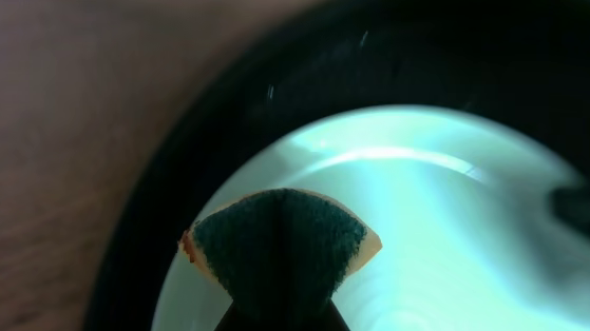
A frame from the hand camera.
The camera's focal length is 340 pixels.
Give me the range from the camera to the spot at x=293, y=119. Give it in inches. 6.4 in.
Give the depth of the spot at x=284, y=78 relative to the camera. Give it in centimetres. 16.8 cm.
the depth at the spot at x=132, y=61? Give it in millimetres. 171 mm.
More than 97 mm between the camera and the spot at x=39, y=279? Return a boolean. True
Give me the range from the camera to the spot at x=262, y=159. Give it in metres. 0.155 m.
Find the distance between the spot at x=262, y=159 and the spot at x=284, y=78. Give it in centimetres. 4.3 cm.
